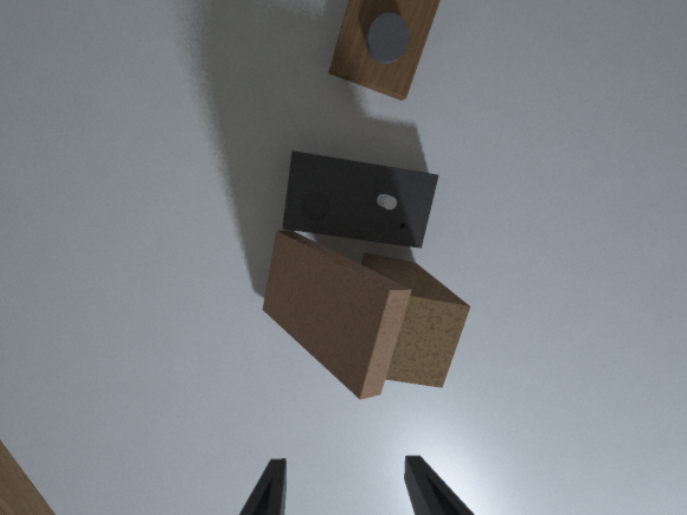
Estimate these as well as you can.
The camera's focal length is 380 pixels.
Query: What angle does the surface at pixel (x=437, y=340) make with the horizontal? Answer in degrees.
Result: 0 deg
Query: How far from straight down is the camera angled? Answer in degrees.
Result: 16 deg
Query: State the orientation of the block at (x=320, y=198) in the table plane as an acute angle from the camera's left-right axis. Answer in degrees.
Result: 10 deg
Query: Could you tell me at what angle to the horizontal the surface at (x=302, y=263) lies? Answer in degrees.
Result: 60 deg
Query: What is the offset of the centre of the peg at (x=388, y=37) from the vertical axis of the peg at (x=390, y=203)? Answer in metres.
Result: 0.12 m
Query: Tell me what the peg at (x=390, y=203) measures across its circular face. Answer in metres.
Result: 0.01 m
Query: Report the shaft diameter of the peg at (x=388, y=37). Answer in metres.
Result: 0.03 m
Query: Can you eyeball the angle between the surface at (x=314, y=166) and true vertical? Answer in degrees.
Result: 90 deg
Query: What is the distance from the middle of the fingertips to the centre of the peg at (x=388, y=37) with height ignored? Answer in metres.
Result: 0.19 m
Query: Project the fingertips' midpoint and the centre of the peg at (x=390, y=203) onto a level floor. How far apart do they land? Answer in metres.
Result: 0.08 m
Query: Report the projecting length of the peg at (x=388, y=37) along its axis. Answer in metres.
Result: 0.01 m
